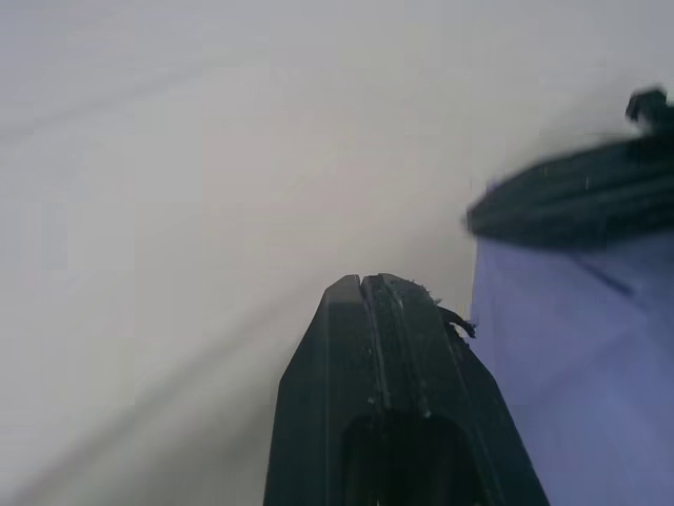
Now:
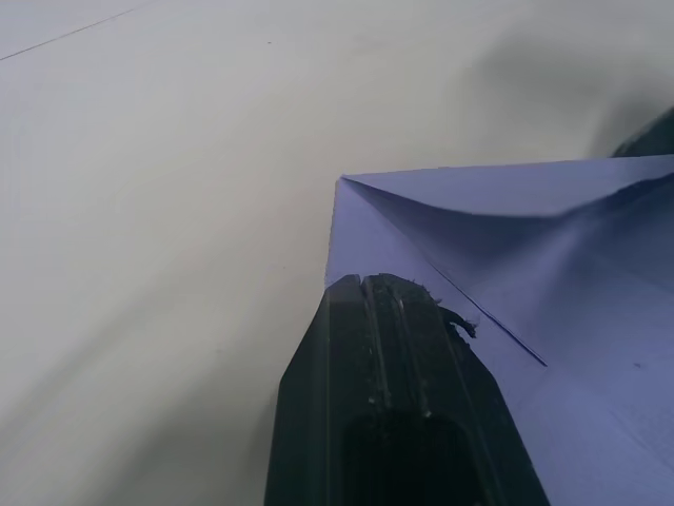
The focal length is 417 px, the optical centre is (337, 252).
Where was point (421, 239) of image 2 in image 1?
[539, 263]
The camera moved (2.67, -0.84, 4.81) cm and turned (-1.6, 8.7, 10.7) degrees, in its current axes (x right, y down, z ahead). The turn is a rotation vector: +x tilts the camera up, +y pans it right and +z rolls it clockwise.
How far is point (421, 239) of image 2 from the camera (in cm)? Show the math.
In image 1: (539, 263)
Lens distortion: small
With the camera's turn undone = (539, 263) rotated by (1.6, -8.7, -10.7) degrees = (464, 221)
Shift in x = 464 − 421 = 43 px
Pixels from centre = 464 − 337 = 127 px
Depth = (focal length × move right − pixels from centre × move ahead) / shift = (417 × 2.67 − 127 × 4.81) / 43 = (1113.39 − 610.87) / 43 = 502.52 / 43 = 11.7 cm
